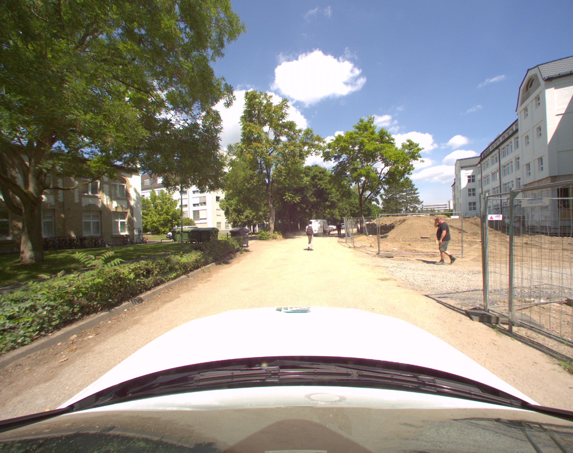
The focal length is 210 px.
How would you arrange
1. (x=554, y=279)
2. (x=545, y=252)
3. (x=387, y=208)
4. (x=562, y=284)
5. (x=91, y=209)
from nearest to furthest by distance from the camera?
1. (x=562, y=284)
2. (x=554, y=279)
3. (x=545, y=252)
4. (x=91, y=209)
5. (x=387, y=208)

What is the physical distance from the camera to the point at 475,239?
51.1 feet

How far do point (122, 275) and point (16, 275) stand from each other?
227 inches

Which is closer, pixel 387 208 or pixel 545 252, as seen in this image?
pixel 545 252

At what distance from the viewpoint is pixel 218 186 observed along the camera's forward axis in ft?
33.9

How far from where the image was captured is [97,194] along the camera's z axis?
20.0 m

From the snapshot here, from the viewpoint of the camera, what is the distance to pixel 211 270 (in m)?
7.34

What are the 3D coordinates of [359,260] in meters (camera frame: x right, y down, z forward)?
(3.00, 1.50, 9.37)

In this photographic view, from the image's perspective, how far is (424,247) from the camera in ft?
41.1

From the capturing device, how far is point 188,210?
52058 mm

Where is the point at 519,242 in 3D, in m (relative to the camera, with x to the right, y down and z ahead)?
(13.57, 0.98, 12.69)

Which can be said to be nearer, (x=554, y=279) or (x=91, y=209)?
(x=554, y=279)

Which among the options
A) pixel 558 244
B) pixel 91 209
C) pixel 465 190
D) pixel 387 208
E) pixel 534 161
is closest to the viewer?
pixel 558 244

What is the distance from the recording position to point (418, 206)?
7017 centimetres

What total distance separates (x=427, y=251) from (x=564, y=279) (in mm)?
5388

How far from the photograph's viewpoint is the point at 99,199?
1974 cm

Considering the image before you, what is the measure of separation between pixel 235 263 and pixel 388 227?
19170 millimetres

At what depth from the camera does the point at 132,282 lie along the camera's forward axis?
4204 mm

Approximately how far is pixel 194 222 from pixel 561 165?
58.1m

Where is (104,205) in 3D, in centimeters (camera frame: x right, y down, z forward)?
(-1735, -179, 2004)

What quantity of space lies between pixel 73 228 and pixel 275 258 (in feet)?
63.7

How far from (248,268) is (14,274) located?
709cm

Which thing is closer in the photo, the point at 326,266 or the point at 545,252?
the point at 326,266
